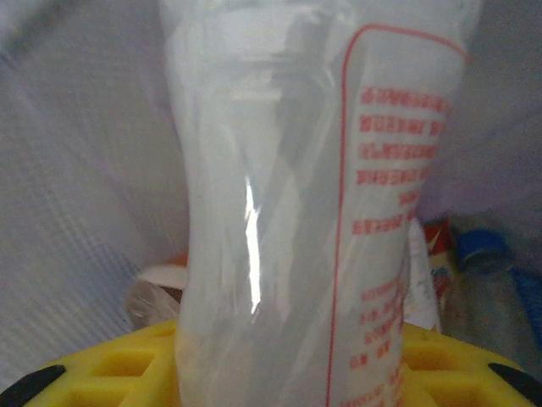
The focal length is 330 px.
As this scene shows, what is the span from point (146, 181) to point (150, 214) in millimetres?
14

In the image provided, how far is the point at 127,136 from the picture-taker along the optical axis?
0.11m

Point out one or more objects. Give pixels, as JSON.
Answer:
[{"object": "clear red-print bottle", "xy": [279, 213]}]

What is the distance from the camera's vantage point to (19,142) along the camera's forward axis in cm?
9.1

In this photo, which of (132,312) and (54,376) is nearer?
(54,376)

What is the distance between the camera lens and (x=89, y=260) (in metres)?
0.12

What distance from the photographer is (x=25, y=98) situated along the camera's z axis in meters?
0.09

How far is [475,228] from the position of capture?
21.7 cm

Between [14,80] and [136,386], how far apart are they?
0.272ft

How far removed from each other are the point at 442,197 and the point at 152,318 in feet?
0.53

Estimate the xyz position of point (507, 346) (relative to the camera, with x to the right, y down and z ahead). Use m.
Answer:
(0.117, 0.071, 0.163)

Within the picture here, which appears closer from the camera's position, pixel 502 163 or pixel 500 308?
pixel 502 163

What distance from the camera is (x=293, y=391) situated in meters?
0.05

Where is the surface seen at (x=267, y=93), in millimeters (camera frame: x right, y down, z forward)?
(-1, -18, 54)

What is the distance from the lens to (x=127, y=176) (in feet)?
0.38

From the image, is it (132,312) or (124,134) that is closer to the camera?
(124,134)

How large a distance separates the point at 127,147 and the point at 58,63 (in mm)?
30

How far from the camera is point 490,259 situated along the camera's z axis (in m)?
0.20
